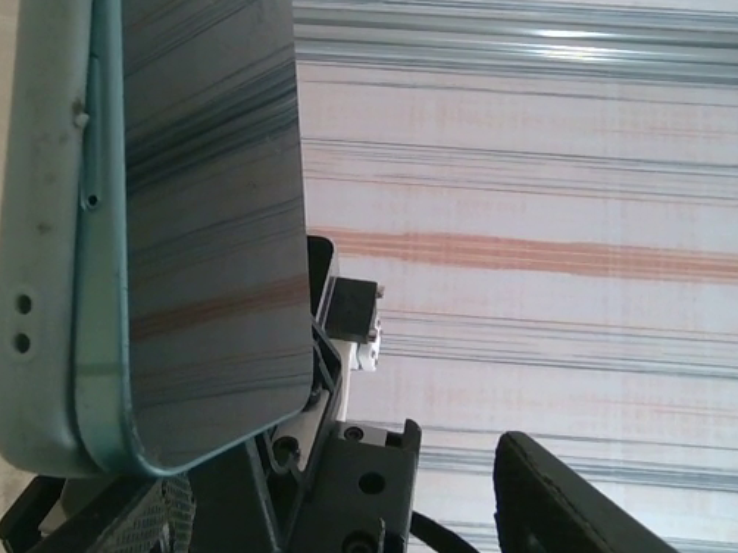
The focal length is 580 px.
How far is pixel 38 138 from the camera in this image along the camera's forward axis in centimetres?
7.6

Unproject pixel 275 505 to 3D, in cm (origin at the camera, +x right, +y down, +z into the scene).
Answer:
(-2.1, 5.2, 13.0)

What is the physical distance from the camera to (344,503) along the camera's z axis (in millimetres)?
139

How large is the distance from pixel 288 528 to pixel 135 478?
0.166 feet

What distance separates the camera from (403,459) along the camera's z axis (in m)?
0.154

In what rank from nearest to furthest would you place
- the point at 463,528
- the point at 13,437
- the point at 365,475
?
the point at 13,437 < the point at 365,475 < the point at 463,528

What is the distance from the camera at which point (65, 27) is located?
0.077 m

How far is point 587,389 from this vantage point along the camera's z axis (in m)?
0.629

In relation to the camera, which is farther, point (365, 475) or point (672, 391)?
point (672, 391)

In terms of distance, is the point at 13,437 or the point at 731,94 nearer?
the point at 13,437

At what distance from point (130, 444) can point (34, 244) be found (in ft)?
0.102

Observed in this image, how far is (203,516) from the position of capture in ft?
0.391

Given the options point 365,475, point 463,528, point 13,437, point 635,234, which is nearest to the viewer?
point 13,437

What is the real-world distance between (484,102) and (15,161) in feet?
2.145

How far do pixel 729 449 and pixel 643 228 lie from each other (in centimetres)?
24.8

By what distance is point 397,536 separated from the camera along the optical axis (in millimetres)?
135

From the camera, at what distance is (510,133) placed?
67.1 centimetres

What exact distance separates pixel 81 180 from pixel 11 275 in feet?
0.053

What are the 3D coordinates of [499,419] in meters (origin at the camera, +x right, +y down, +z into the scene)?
(0.137, 0.152, 0.619)

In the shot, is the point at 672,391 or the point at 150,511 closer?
the point at 150,511

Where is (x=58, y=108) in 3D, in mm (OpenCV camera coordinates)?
(-43, -24, 77)

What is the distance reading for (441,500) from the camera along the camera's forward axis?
0.603 meters

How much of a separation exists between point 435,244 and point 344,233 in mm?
103
